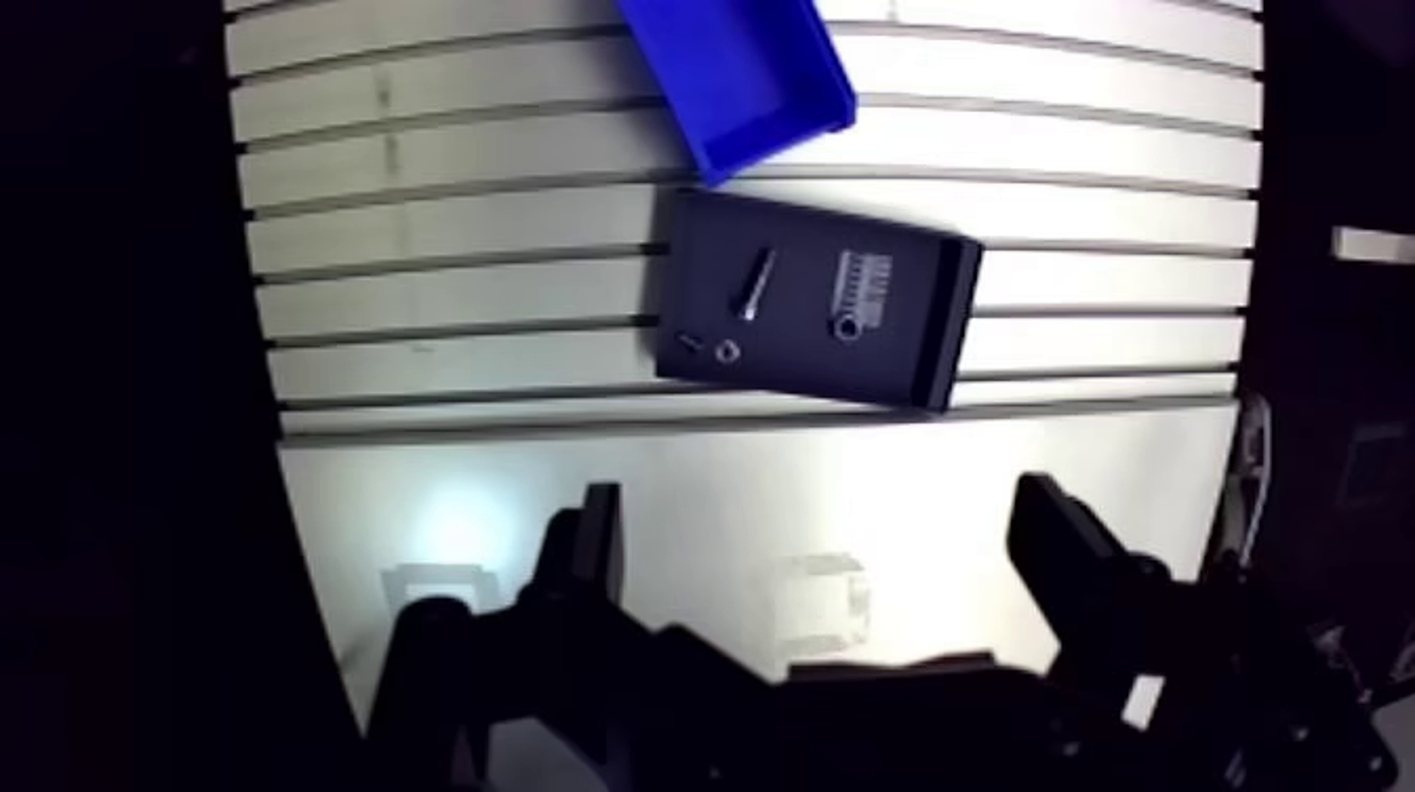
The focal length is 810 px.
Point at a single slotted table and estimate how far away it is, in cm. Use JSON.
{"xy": [422, 209], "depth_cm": 52.6}
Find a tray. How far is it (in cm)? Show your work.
Location: (942, 317)
Edges: (662, 279), (966, 328)
Size in the image = √((966 − 662)² + (328 − 279)²) = 308 px
Physical size ≈ 21.1 cm
Distance = focal length × physical size / size in the image = 810 × 21.1 / 308 = 55.5 cm
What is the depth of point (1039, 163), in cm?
51.8
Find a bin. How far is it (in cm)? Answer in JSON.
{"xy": [740, 76], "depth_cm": 49.8}
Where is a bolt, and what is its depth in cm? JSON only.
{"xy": [752, 281], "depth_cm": 53.8}
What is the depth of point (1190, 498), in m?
0.603
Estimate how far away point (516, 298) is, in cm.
55.0
